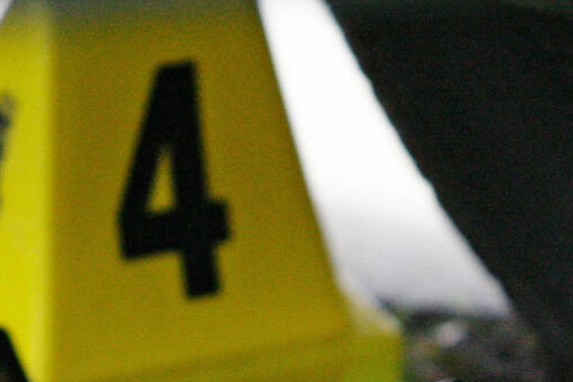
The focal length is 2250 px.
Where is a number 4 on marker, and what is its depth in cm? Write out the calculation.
Pixel: (187, 185)
Edge pixels: (165, 65), (190, 297)
Apparent span = √((190 − 165)² + (297 − 65)²) = 233 px
Real span ≈ 7.5 cm
Depth = focal length × real span / apparent span = 2250 × 7.5 / 233 = 72.4 cm
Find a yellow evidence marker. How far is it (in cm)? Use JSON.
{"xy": [117, 223], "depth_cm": 71.4}
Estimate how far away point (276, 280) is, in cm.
74.3
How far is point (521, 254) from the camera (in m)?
0.689
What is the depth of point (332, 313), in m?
0.750
